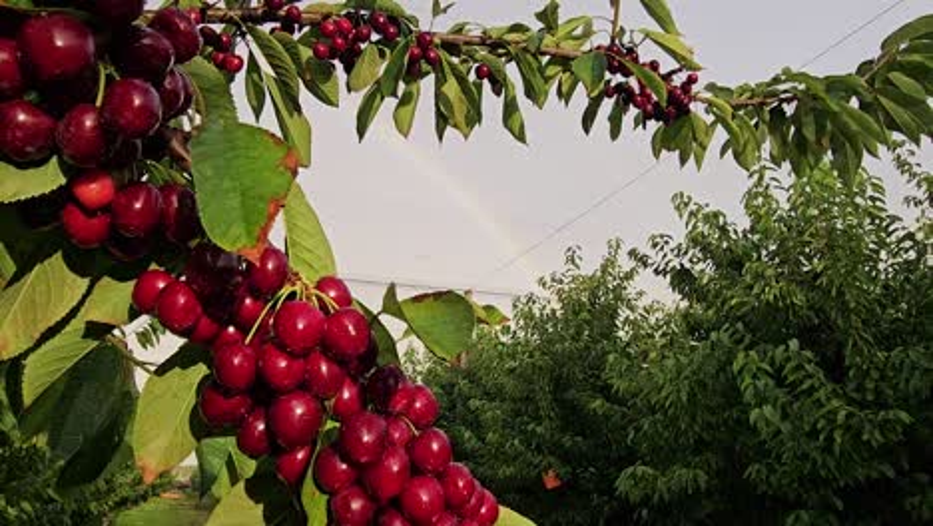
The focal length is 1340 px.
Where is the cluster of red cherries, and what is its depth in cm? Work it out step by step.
Pixel: (642, 90)
Edge pixels: (597, 50), (688, 110)
Apparent size = √((688 - 597)² + (110 - 50)²) = 109 px
True size ≈ 11.8 cm
Depth = focal length · true size / apparent size = 1340 · 11.8 / 109 = 145.1 cm
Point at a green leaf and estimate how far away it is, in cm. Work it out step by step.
Pixel: (168, 413)
Edge pixels: (146, 483), (190, 345)
Apparent size = √((190 - 146)² + (483 - 345)²) = 145 px
True size ≈ 6.1 cm
Depth = focal length · true size / apparent size = 1340 · 6.1 / 145 = 56.4 cm
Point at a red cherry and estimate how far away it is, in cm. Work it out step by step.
Pixel: (296, 419)
Edge pixels: (286, 447), (306, 393)
Apparent size = √((306 - 286)² + (447 - 393)²) = 58 px
True size ≈ 2.2 cm
Depth = focal length · true size / apparent size = 1340 · 2.2 / 58 = 50.8 cm
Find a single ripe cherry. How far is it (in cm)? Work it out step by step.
Pixel: (56, 46)
Edge pixels: (18, 38), (94, 56)
Apparent size = √((94 - 18)² + (56 - 38)²) = 78 px
True size ≈ 2.9 cm
Depth = focal length · true size / apparent size = 1340 · 2.9 / 78 = 49.8 cm
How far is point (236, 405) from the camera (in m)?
0.54
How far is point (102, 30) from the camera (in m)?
0.52
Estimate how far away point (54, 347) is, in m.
0.57
